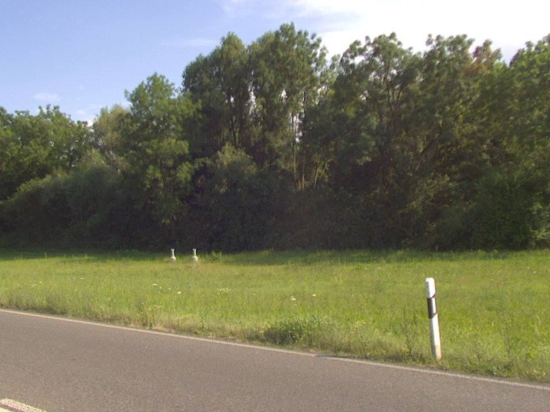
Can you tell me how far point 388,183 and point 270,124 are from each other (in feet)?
44.1

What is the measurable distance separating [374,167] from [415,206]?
5.43m

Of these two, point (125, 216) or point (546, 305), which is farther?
point (125, 216)

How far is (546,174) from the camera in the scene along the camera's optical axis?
35591mm

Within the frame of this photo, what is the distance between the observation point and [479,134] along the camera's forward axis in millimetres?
47994

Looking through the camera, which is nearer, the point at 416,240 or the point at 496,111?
the point at 496,111

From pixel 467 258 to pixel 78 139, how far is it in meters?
58.7

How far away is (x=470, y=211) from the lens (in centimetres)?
3783

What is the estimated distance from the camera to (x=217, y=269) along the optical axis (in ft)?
104

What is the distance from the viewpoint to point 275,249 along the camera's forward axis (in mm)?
43858

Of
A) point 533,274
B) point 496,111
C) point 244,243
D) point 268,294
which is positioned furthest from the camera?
point 244,243

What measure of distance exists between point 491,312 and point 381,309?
2.39m

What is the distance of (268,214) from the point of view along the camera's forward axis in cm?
4482

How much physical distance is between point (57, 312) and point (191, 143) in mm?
38166

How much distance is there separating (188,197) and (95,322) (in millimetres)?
42014

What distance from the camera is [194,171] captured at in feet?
158

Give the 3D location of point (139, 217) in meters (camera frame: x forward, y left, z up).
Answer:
(52.58, 12.72, -1.02)

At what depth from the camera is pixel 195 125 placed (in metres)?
55.4

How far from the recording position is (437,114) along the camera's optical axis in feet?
132

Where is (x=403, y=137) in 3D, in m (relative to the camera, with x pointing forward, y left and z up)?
(43.15, -9.20, 4.77)

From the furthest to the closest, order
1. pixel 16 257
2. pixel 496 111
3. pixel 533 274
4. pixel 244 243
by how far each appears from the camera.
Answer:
pixel 16 257 > pixel 244 243 > pixel 496 111 > pixel 533 274

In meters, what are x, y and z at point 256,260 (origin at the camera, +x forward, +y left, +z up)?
(38.64, 1.29, -3.58)

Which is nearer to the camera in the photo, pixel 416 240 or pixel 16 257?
pixel 416 240
